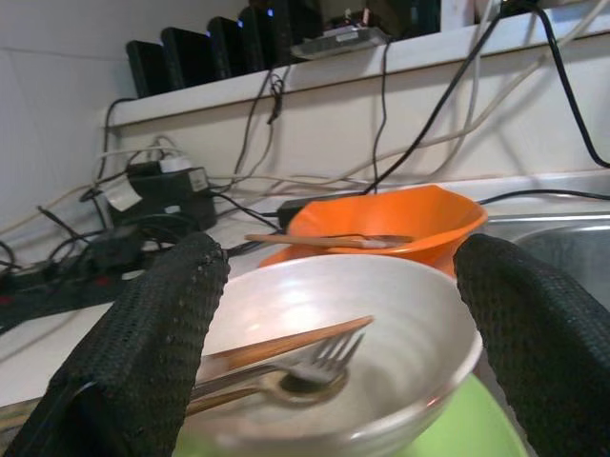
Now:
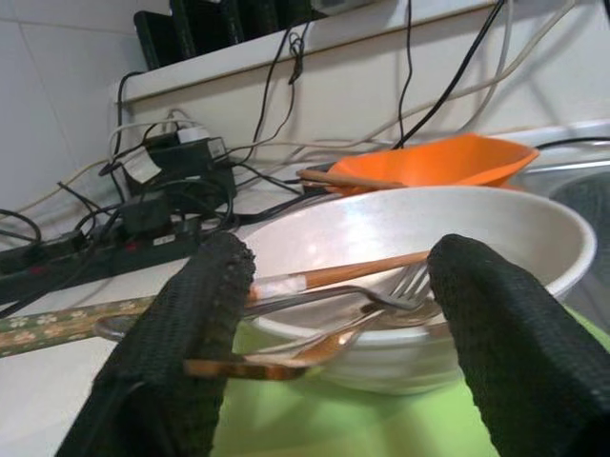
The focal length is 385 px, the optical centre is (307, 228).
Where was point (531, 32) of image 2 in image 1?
[496, 90]
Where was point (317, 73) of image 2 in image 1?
[297, 111]
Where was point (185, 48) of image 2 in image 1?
[173, 78]
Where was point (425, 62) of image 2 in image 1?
[398, 110]
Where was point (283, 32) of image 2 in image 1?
[266, 72]
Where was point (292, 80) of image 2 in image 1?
[270, 120]
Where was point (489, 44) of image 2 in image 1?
[460, 96]
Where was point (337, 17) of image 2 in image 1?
[317, 62]
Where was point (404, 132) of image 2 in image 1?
[378, 174]
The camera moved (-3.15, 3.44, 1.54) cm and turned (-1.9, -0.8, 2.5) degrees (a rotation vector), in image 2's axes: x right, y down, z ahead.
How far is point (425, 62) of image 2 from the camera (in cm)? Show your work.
Same point in image 1: (398, 110)
Lens distortion: small
With the camera's turn undone = (398, 110) rotated by (1.9, 0.8, -2.5) degrees = (399, 91)
Disparity in y = 91 - 62 = 29 px
Pixels from centre = 91 - 228 = -137 px
Depth = (focal length × move down - pixels from centre × move ahead) / disparity = (385 × 3.44 - (-137) × 1.54) / 29 = (1324.4 - (-210.98)) / 29 = 1535.38 / 29 = 52.9 cm
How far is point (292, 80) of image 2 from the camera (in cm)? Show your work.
Same point in image 1: (270, 120)
Lens distortion: small
With the camera's turn undone = (270, 120) rotated by (1.9, 0.8, -2.5) degrees = (270, 108)
Disparity in y = 108 - 80 = 28 px
Pixels from centre = 108 - 228 = -120 px
Depth = (focal length × move down - pixels from centre × move ahead) / disparity = (385 × 3.44 - (-120) × 1.54) / 28 = (1324.4 - (-184.8)) / 28 = 1509.2 / 28 = 53.9 cm
